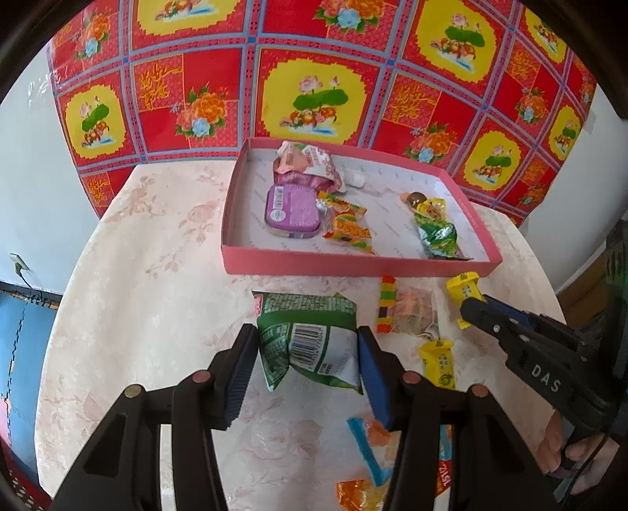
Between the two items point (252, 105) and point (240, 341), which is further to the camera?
point (252, 105)

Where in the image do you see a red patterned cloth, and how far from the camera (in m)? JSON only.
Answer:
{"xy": [314, 79], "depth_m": 0.199}

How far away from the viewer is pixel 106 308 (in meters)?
0.137

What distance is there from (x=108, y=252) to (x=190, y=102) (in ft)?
0.601

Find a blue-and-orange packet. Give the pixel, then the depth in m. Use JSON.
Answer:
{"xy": [369, 440], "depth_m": 0.111}

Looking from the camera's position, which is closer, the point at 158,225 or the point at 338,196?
the point at 158,225

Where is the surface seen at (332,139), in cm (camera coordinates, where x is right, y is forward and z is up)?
(3.5, 26.4, 15.7)

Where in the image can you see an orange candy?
(353,493)

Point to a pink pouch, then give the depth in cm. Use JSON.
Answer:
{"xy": [310, 161], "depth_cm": 23.2}

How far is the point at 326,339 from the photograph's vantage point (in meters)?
0.103

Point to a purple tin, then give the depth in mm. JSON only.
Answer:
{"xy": [293, 210], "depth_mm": 200}

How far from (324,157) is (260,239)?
11.9 centimetres

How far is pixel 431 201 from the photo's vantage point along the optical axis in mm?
248

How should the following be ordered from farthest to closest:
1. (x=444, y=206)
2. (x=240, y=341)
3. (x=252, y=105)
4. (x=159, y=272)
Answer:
(x=444, y=206), (x=252, y=105), (x=159, y=272), (x=240, y=341)

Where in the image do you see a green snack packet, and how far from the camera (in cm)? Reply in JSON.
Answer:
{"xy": [310, 338], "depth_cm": 10.3}

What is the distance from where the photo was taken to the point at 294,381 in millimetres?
139

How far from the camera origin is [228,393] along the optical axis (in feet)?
0.234

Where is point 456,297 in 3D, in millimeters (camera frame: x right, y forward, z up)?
(130, 174, -25)

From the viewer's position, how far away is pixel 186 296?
16.1 centimetres

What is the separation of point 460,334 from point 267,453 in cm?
18.0

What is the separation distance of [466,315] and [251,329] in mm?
151

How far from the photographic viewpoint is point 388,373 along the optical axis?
0.261ft

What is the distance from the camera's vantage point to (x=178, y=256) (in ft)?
0.587
